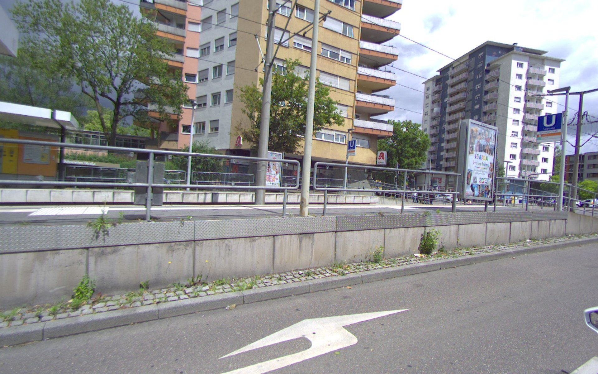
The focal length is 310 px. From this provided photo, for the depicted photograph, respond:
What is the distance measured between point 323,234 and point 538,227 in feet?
26.8

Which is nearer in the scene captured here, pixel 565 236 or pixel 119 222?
pixel 119 222

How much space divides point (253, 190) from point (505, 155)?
85.5 m

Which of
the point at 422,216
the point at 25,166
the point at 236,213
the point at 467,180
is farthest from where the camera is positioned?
the point at 25,166

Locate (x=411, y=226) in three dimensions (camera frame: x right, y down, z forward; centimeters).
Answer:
(231, 74, 641)

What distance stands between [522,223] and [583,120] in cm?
2300

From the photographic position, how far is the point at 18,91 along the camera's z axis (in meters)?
26.7

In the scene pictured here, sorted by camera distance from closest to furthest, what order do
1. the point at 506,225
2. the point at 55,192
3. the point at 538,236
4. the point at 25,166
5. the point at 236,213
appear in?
the point at 236,213 < the point at 506,225 < the point at 538,236 < the point at 55,192 < the point at 25,166

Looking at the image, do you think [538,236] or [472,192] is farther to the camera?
[538,236]

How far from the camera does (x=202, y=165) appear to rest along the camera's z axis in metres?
24.2

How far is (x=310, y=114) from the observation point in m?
5.16

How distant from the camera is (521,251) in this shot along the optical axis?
300 inches

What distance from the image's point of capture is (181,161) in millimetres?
23543

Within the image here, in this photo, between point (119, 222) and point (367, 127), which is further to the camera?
point (367, 127)

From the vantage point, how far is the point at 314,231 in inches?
204

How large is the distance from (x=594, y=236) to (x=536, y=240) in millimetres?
3712

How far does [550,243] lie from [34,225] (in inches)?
444

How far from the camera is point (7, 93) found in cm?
2735

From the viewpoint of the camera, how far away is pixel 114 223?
368 cm

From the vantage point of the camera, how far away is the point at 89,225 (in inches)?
139

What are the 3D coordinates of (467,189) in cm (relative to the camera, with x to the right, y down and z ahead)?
(409, 2, 755)

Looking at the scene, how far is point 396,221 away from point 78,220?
17.1 ft

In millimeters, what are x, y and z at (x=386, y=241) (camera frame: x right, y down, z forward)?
(1672, 986, 6034)
